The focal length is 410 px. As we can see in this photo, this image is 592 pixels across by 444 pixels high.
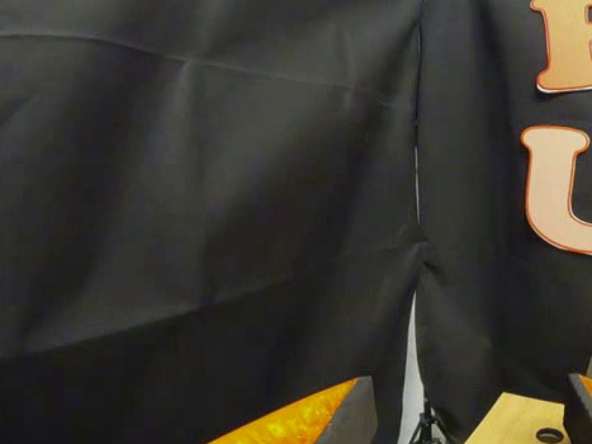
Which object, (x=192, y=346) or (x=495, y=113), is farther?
(x=495, y=113)

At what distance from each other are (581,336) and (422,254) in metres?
0.47

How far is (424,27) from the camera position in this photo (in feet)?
3.14

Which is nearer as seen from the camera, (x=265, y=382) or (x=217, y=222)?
(x=217, y=222)

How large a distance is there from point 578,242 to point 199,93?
31.37 inches

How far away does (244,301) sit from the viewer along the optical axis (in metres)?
0.65

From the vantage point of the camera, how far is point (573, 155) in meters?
0.69

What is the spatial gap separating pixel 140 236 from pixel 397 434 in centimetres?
107.1

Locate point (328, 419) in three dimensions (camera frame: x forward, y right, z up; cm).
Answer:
(11.9, 0.5, -7.2)

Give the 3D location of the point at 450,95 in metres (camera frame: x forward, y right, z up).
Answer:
(0.924, 0.370, 0.367)

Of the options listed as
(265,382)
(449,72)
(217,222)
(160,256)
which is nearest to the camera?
(160,256)

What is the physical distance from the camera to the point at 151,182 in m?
0.53

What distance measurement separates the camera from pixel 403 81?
3.082 feet

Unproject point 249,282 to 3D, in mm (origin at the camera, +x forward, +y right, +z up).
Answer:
(658, -81, -108)

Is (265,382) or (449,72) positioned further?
(449,72)

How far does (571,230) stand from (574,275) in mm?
120

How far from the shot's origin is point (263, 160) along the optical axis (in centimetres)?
65.5

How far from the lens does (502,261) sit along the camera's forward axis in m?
0.90

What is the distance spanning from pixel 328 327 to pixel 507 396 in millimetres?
453

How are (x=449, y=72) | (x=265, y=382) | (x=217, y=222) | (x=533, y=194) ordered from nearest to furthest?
(x=217, y=222), (x=265, y=382), (x=533, y=194), (x=449, y=72)

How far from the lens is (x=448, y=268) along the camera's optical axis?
0.98 meters

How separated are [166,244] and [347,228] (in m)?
0.41

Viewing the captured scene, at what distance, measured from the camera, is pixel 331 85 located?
29.41 inches
